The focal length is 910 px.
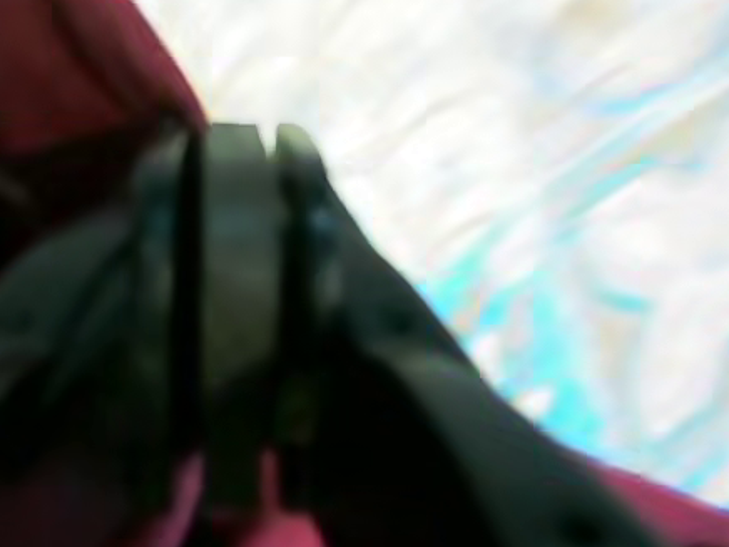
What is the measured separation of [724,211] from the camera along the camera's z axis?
241 millimetres

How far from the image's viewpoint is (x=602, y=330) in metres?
0.230

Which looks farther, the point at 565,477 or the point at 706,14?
the point at 706,14

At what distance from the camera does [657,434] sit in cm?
24.5

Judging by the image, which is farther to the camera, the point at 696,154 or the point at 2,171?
the point at 696,154

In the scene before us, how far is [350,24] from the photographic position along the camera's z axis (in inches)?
7.10

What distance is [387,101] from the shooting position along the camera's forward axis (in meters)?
0.188

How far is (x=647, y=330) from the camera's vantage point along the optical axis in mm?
236

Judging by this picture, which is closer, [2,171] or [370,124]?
[2,171]

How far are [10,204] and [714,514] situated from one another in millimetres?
202

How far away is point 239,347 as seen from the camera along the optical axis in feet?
0.311

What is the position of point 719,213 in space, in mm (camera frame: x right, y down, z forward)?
(86, -15, 241)

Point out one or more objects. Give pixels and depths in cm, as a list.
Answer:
- t-shirt (81, 47): 14.5 cm

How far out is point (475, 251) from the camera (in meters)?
0.207

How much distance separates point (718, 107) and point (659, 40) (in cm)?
2.6

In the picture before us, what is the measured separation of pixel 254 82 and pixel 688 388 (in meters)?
0.142

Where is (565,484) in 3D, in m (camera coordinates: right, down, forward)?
(0.015, 0.016, 0.072)

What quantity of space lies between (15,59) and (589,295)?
0.468 feet
